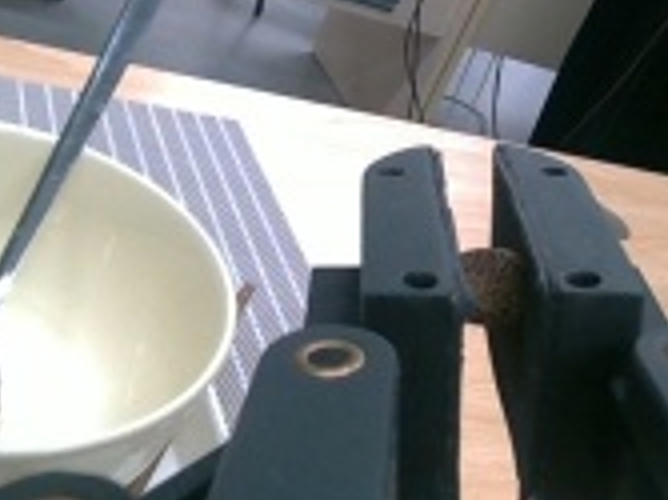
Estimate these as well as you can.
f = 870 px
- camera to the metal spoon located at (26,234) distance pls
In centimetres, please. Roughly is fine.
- around 24 centimetres
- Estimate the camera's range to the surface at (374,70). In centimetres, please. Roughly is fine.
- around 207 centimetres
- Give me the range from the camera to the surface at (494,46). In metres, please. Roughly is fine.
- around 1.85 metres
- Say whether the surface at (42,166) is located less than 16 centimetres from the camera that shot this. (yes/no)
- no
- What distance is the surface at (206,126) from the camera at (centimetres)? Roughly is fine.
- around 46 centimetres
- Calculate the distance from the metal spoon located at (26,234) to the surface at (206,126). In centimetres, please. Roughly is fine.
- around 23 centimetres
